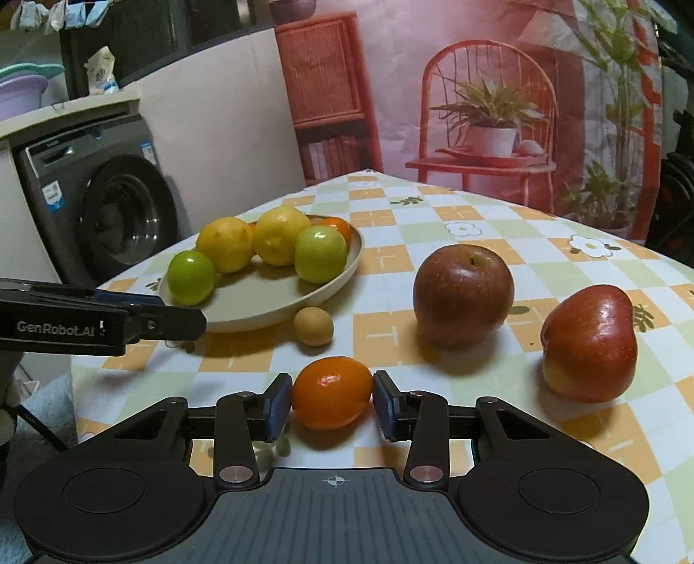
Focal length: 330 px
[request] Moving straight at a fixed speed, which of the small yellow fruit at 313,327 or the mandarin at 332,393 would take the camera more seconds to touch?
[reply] The small yellow fruit
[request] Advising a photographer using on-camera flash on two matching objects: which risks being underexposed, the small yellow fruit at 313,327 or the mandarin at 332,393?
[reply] The small yellow fruit
